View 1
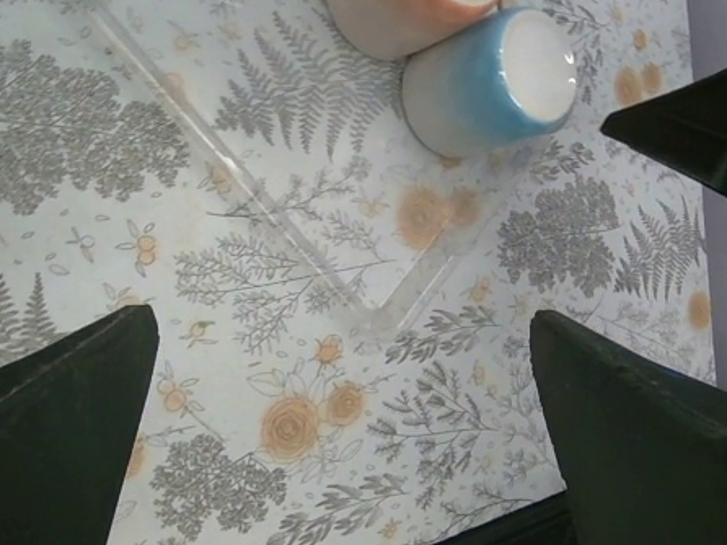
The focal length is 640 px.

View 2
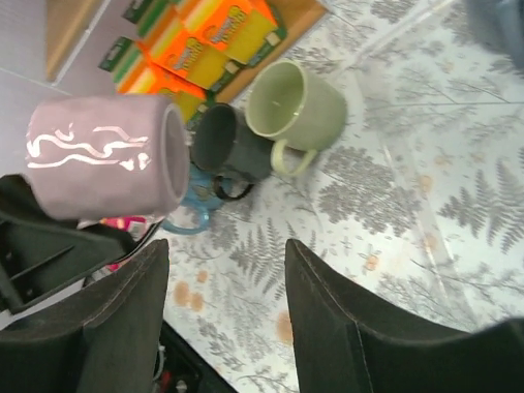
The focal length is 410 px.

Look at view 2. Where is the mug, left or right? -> left
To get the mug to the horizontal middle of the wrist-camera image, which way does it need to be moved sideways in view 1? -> left
